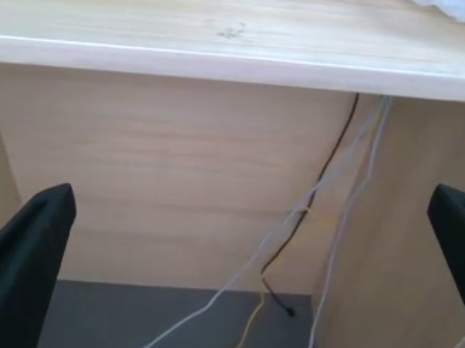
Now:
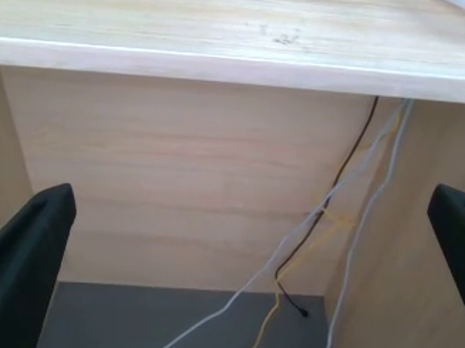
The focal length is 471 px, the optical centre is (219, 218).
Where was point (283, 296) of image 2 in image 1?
[269, 294]
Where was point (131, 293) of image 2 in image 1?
[117, 291]
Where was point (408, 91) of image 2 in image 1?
[350, 85]
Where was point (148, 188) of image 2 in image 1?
[132, 186]
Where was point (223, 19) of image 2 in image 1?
[171, 13]
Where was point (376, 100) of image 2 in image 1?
[356, 98]
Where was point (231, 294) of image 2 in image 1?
[214, 292]
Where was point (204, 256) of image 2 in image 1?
[189, 254]
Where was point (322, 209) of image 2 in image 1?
[305, 208]
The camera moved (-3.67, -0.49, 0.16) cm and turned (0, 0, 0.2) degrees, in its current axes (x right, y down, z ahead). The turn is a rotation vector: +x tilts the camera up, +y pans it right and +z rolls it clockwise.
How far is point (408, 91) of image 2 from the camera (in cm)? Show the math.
In image 1: (350, 85)
Lens distortion: small
With the camera's turn undone = (350, 85) rotated by (0, 0, -0.2) degrees = (350, 85)
Shift in x = 350 - 408 = -58 px
Pixels from centre = 350 - 219 = 131 px
Depth = (focal length * move right - pixels from centre * move ahead) / shift = (471 * (-3.67) - 131 * 0.16) / (-58) = (-1728.57 - 20.96) / (-58) = -1749.53 / (-58) = 30.2 cm
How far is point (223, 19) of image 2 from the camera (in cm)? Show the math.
In image 1: (171, 13)
Lens distortion: small
With the camera's turn undone = (171, 13) rotated by (0, 0, -0.2) degrees = (170, 13)
Shift in x = 170 - 223 = -53 px
Pixels from centre = 170 - 219 = -49 px
Depth = (focal length * move right - pixels from centre * move ahead) / shift = (471 * (-3.67) - (-49) * 0.16) / (-53) = (-1728.57 - (-7.84)) / (-53) = -1720.73 / (-53) = 32.5 cm
